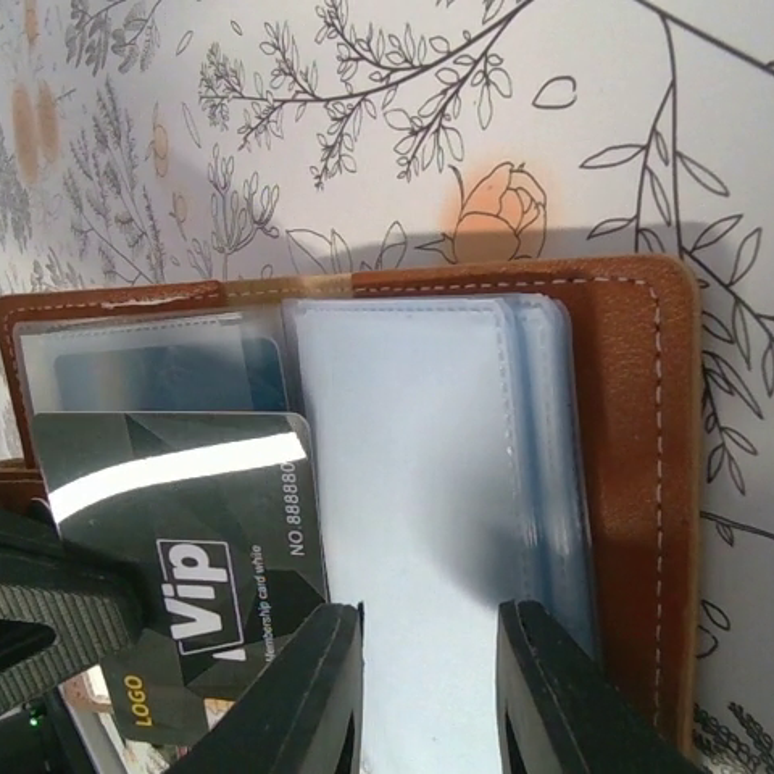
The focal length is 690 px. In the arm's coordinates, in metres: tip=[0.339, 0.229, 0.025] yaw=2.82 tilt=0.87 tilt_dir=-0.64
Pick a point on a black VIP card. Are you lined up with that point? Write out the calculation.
Black VIP card: pixel (183, 500)
Where the gripper would land if lowered straight down: (484, 618)
Offset right in the image ≈ -0.065 m
Offset up in the image ≈ 0.006 m
Image right, in the arm's axes = (cos(yaw), sin(yaw)) = (cos(2.82), sin(2.82)) = (-0.949, 0.316)
Image up, in the arm's axes = (-sin(yaw), cos(yaw)) = (-0.316, -0.949)
Move = offset right · image right + offset up · image up = -0.065 · (-0.949, 0.316) + 0.006 · (-0.316, -0.949) = (0.060, -0.026) m
Target = tip + move = (0.339, 0.229) + (0.060, -0.026) = (0.399, 0.203) m
Distance to move = √(0.060² + (-0.026)²) = 0.065 m
Lined up (within 0.02 m)? 0.065 ≥ 0.02, so no
